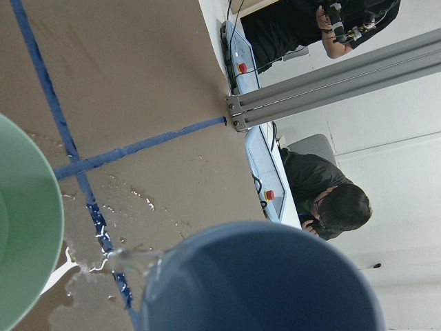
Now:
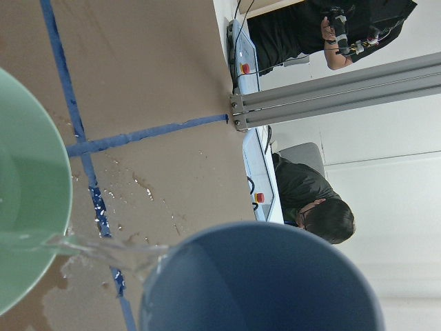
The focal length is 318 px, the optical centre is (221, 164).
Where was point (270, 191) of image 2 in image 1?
[280, 187]
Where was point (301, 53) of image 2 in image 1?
[299, 45]
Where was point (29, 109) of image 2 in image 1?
[14, 138]
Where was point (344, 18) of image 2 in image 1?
[339, 5]
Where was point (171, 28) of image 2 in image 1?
[159, 38]
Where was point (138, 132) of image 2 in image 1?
[133, 144]
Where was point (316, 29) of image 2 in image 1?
[311, 20]
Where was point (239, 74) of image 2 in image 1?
[237, 74]
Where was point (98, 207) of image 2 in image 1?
[98, 223]
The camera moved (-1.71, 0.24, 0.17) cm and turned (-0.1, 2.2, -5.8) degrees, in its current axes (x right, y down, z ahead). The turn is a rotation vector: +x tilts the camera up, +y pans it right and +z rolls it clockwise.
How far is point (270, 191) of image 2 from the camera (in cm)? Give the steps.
Same point in image 1: (280, 187)
Lens distortion: small
Corrected for the turn = (280, 187) rotated by (0.1, -2.2, 5.8) degrees = (265, 191)
Shift in x = 265 - 270 = -5 px, too small to triangulate
Estimated depth ≈ 109.6 cm
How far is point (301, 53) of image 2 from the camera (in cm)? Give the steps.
Same point in image 1: (299, 45)
Lens distortion: small
Corrected for the turn = (299, 45) rotated by (0.1, -2.2, 5.8) degrees = (298, 53)
Shift in x = 298 - 301 = -3 px, too small to triangulate
Estimated depth ≈ 161.0 cm
